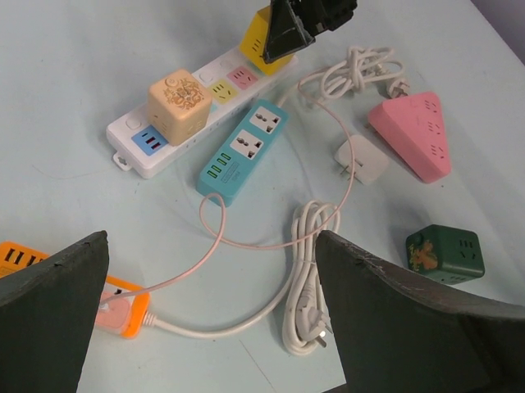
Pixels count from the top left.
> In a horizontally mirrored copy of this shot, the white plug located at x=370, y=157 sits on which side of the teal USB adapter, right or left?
left
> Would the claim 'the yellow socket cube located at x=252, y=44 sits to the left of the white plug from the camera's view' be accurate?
yes
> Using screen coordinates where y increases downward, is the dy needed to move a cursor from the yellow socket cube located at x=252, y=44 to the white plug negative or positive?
positive
